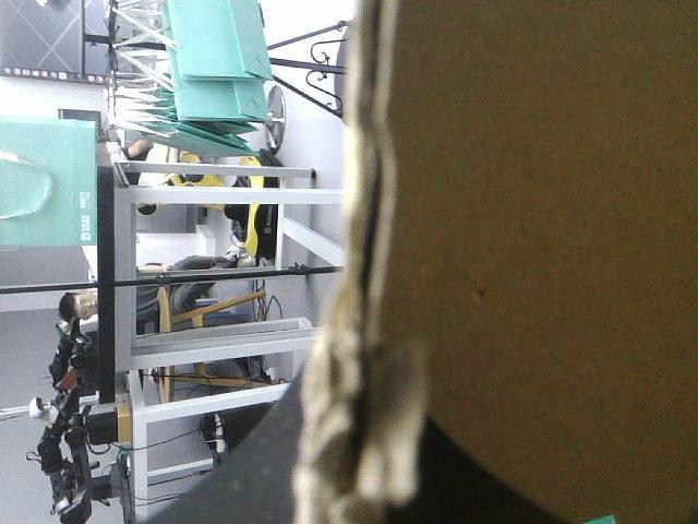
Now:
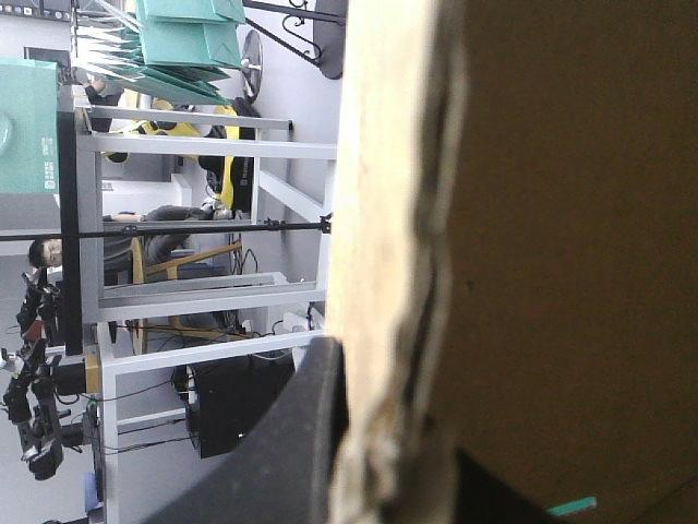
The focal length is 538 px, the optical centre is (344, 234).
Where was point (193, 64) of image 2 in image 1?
[223, 119]
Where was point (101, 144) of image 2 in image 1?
[137, 196]
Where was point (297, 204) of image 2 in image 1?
[321, 249]
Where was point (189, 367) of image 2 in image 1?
[217, 414]
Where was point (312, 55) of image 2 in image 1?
[334, 106]
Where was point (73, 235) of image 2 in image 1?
[109, 284]
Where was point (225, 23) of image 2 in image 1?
[253, 80]
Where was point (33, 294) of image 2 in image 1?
[66, 344]
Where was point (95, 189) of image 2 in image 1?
[130, 239]
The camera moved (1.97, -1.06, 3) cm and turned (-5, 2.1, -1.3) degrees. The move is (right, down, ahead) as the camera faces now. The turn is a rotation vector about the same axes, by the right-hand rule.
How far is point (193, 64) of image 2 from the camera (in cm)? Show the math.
Same point in image 1: (223, 119)
Lens distortion: small
Corrected for the turn = (223, 119) rotated by (5, -2.1, 1.3) degrees = (202, 64)
Disparity in x = 202 − 193 = 9 px, too small to triangulate
Depth ≈ 181.3 cm
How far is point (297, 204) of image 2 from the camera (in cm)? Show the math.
Same point in image 1: (321, 249)
Lens distortion: small
Corrected for the turn = (321, 249) rotated by (5, -2.1, 1.3) degrees = (301, 201)
Disparity in x = 301 − 297 = 4 px, too small to triangulate
Depth ≈ 242.5 cm
